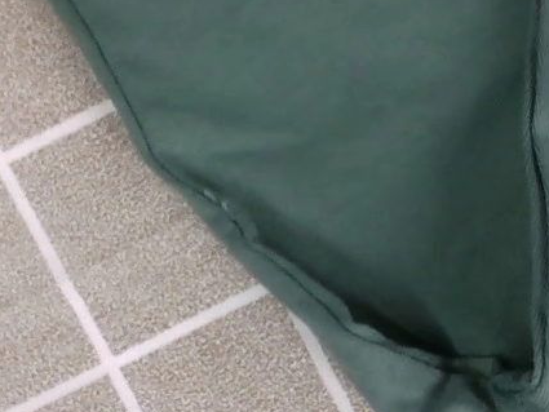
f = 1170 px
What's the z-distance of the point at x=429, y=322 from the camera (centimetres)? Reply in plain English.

The estimated depth of the point at x=429, y=322 from the camera is 23.9 centimetres.

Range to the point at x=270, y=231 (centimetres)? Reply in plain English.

Relative to the camera, the point at x=270, y=231 sits at a depth of 24.2 centimetres.

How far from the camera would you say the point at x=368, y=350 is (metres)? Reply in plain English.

Relative to the camera, the point at x=368, y=350 sits at a depth of 0.228 metres.

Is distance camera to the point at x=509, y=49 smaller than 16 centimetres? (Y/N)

N

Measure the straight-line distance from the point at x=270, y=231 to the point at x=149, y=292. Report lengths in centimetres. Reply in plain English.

Measured point to point, the point at x=270, y=231 and the point at x=149, y=292 are 3.0 centimetres apart.

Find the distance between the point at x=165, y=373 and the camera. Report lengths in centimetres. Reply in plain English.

The point at x=165, y=373 appears at a camera distance of 25.3 centimetres.

